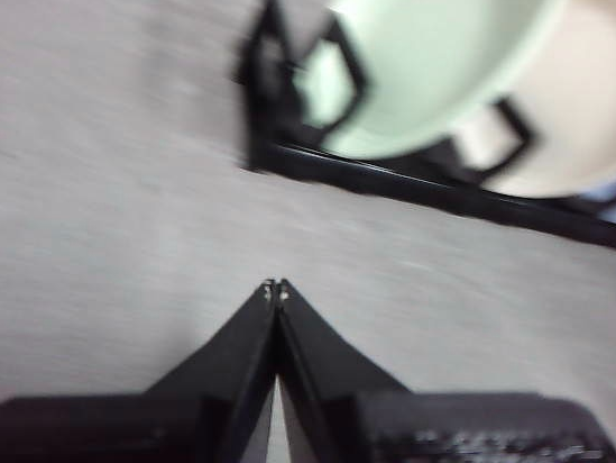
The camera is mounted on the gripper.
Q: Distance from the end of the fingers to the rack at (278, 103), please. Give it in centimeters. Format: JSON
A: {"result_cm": 18.3}
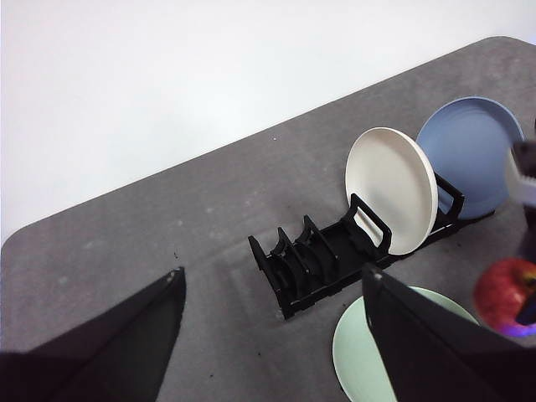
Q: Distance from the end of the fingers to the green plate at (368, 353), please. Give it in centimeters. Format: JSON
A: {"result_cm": 44.9}
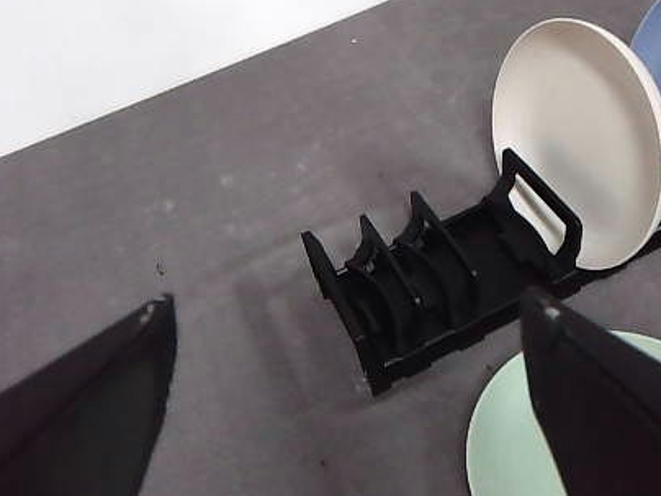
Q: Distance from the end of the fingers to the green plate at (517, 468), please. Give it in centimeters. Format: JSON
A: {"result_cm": 44.5}
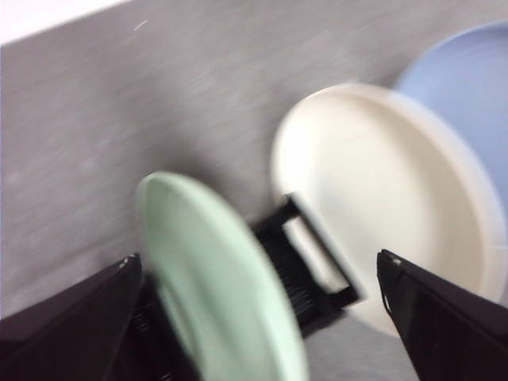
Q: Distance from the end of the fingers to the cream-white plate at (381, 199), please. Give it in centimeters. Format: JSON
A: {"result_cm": 18.1}
